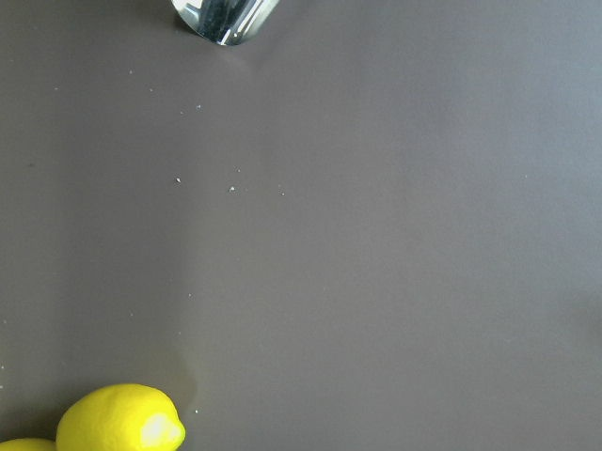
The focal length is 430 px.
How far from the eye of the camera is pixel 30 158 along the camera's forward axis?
0.315 metres

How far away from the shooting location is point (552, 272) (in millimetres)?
340

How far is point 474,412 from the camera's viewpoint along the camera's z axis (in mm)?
352

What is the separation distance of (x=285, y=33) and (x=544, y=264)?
0.264 meters

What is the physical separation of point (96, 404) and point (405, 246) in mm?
249

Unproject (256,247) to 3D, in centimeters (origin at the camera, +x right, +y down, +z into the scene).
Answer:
(-3.5, 1.8, 32.9)

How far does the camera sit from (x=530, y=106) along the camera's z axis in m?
0.325

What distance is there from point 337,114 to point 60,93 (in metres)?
0.199

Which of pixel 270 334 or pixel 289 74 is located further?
pixel 270 334

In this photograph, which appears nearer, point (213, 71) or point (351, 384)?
point (213, 71)

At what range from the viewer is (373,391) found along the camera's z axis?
0.347 metres

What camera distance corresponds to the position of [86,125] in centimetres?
31.4

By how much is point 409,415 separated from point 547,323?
0.435 feet

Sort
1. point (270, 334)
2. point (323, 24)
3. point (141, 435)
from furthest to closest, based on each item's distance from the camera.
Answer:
point (270, 334), point (323, 24), point (141, 435)

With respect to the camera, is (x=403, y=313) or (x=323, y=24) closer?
(x=323, y=24)

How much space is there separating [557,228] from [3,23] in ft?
1.426

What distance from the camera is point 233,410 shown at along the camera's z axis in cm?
34.5

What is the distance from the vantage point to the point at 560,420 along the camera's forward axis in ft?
1.167

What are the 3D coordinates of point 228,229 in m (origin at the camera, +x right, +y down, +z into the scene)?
(-0.056, 0.004, 0.327)

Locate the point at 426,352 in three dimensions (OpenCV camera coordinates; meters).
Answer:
(0.098, 0.102, 0.344)

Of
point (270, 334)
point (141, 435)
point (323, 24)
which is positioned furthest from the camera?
point (270, 334)

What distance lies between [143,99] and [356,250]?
0.629ft

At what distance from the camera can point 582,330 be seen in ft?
1.139
